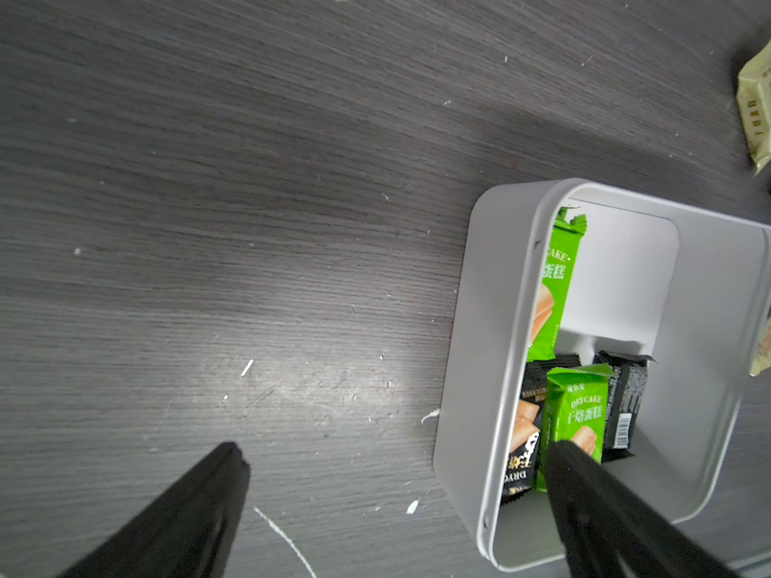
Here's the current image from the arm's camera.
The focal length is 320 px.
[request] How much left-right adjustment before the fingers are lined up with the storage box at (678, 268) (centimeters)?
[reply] I'd say 22.3 cm to the right.
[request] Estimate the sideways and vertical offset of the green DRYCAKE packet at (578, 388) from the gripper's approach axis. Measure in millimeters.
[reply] You'd move 112 mm to the right and 47 mm down.
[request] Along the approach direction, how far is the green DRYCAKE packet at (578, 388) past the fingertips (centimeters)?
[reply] Roughly 7.8 cm ahead of the tips.
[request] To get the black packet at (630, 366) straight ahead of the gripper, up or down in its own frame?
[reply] In the gripper's frame, the vertical direction toward the black packet at (630, 366) is down.
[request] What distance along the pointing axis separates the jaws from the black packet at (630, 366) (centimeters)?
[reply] About 11.0 cm.
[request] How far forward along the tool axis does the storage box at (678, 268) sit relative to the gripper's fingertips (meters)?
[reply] 0.160 m from the fingertips.
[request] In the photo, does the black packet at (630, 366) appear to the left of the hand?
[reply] no
